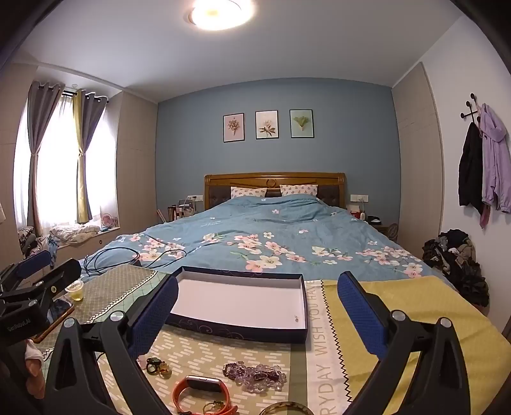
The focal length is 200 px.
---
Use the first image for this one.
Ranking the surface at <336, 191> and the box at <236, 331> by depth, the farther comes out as the surface at <336, 191>.
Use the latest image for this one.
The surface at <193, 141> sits 2.6 meters from the camera.
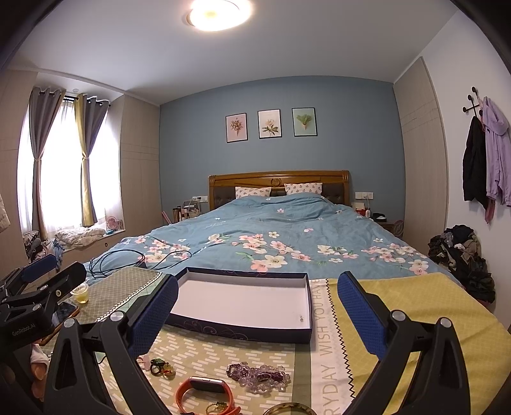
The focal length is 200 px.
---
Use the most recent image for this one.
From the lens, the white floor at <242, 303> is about 0.4 meters away.
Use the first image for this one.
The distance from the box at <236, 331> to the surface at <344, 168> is 2.4 meters.
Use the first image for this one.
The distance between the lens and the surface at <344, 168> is 2.3 meters.
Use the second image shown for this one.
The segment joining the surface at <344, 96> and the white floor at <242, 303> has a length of 2.7 meters.
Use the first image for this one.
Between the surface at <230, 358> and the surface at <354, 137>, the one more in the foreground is the surface at <230, 358>.
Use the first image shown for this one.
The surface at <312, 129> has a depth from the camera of 2.2 meters.
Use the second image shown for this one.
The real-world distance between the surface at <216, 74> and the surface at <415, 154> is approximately 2.7 meters.
